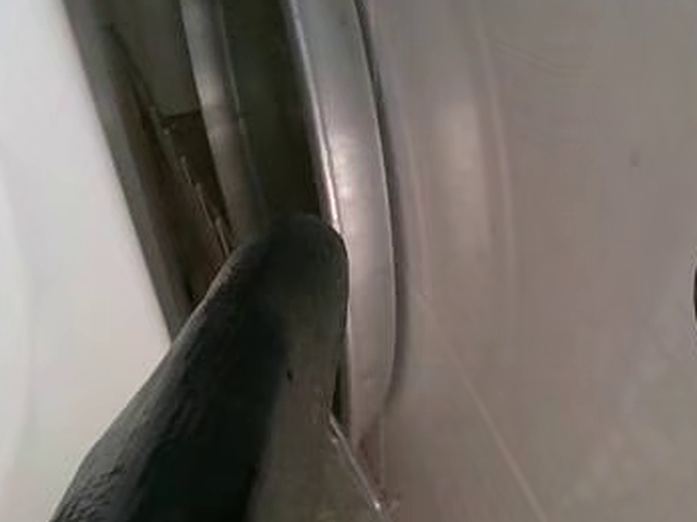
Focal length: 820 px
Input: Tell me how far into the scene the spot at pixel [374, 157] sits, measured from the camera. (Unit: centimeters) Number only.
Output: 36.0
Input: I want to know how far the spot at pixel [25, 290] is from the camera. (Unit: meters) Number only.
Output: 0.271
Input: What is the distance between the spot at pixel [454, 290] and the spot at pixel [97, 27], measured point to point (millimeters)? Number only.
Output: 204
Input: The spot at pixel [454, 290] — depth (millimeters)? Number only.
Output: 375
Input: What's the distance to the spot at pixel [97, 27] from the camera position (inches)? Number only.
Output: 9.0
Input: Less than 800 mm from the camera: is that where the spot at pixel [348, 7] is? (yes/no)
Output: yes
